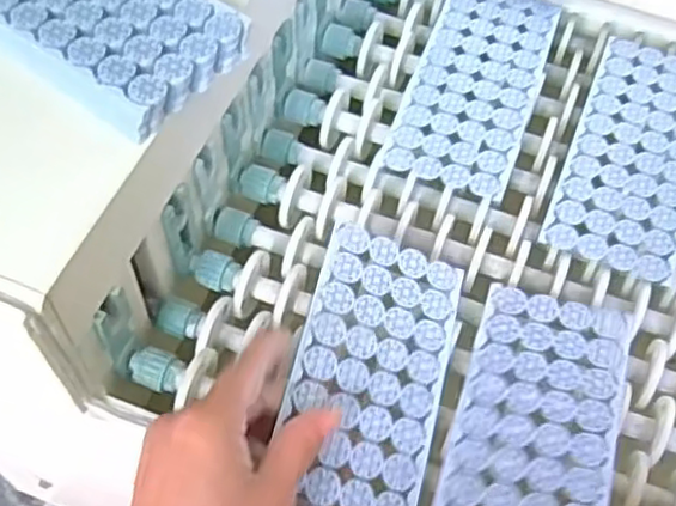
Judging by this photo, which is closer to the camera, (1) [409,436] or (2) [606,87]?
(1) [409,436]

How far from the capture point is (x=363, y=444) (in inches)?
15.26

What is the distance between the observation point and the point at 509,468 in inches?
15.31

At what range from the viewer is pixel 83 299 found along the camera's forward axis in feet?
1.208

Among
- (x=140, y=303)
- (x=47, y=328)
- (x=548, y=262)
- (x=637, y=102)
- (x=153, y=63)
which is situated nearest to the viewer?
(x=47, y=328)

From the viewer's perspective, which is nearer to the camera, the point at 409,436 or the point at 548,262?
the point at 409,436

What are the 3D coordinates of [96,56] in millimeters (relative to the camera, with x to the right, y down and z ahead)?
(-114, -92, 390)

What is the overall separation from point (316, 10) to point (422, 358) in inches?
10.50

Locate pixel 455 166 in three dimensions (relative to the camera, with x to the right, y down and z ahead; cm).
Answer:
(7.3, -5.3, 50.4)

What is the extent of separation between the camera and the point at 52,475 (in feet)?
2.026

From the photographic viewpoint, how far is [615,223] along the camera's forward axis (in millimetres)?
482

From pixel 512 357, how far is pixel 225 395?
168 mm

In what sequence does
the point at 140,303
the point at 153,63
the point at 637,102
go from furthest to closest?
the point at 637,102 > the point at 140,303 > the point at 153,63

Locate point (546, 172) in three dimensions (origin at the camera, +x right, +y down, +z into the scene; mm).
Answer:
(132, -50, 512)

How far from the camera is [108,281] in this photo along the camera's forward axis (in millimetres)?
389

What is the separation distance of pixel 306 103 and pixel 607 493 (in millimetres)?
310

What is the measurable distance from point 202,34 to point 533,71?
0.250 m

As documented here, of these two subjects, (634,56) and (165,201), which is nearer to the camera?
(165,201)

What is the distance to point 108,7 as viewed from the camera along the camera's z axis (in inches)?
16.17

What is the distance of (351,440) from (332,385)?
29 millimetres

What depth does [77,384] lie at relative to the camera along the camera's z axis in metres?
0.396

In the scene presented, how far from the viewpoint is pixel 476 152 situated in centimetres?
51.2

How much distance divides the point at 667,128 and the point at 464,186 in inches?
5.78
